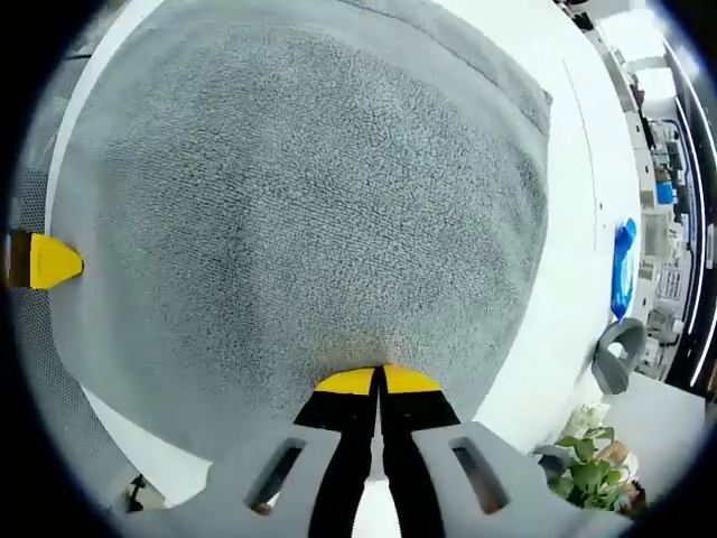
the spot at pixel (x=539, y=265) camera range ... 15.1 centimeters
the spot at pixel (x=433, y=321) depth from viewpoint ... 11.9 centimeters
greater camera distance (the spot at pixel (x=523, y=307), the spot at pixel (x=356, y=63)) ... the spot at pixel (x=523, y=307)
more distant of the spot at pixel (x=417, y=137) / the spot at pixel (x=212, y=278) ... the spot at pixel (x=417, y=137)
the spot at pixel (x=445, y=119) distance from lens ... 10.9 centimeters
